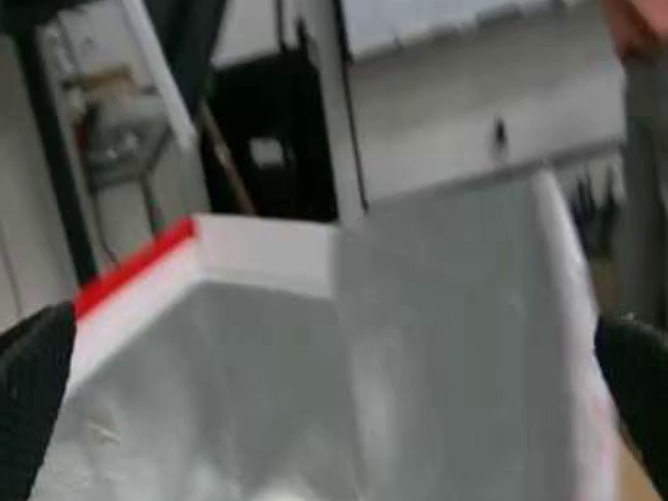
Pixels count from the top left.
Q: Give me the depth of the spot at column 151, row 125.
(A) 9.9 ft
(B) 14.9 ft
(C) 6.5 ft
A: C
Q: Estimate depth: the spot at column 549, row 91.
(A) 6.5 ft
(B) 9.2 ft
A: B
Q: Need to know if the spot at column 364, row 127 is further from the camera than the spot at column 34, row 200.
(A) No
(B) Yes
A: B
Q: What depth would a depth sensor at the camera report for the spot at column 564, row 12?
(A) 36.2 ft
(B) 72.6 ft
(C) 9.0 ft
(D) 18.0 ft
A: C
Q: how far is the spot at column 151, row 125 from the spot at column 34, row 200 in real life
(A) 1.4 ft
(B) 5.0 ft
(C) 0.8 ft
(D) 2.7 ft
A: D
